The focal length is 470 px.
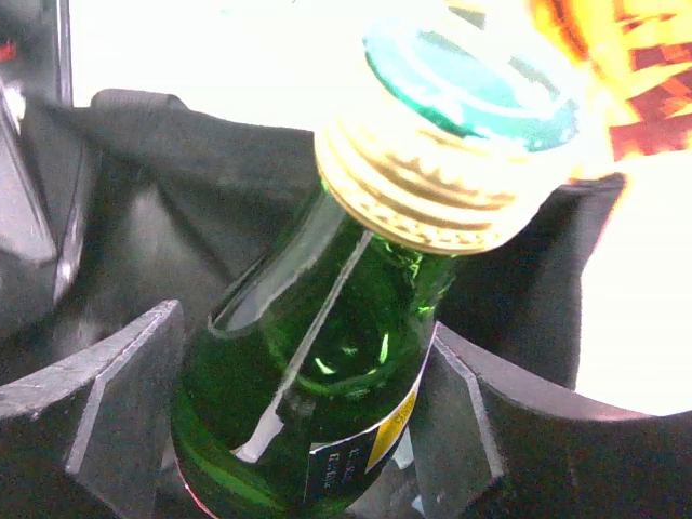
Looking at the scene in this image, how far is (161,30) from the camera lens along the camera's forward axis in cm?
41.9

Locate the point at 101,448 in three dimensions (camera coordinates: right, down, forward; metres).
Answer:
(-0.041, 0.032, 0.075)

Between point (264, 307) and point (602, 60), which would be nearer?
point (264, 307)

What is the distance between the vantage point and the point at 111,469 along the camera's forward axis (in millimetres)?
79

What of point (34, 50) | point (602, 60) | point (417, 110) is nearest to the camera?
point (417, 110)

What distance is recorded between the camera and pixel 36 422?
0.186 ft

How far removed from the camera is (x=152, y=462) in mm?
103

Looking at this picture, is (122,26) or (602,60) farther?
(122,26)

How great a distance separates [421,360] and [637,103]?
0.155 m

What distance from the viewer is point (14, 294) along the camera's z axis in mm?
378

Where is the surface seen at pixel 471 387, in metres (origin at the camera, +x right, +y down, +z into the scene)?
(0.022, 0.023, 0.086)

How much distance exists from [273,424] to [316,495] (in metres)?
0.021

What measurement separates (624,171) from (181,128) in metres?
0.180

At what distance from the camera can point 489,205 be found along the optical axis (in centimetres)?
7.7

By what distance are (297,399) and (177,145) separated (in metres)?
0.142

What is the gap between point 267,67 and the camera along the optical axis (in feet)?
1.375

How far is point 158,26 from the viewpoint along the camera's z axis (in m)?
0.420
